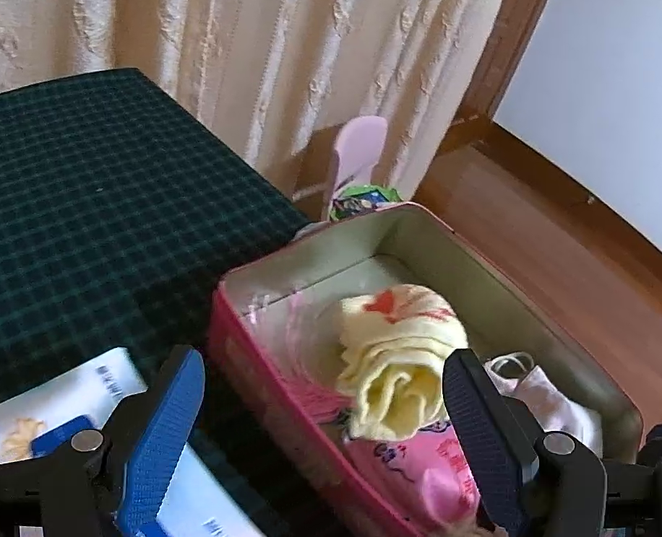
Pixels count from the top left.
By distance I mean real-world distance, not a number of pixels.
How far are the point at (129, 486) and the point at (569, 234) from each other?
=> 2404 millimetres
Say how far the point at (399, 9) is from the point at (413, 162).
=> 613 millimetres
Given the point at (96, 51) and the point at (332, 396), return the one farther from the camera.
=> The point at (96, 51)
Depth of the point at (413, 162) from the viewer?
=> 1454 millimetres
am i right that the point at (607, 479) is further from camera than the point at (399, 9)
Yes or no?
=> No
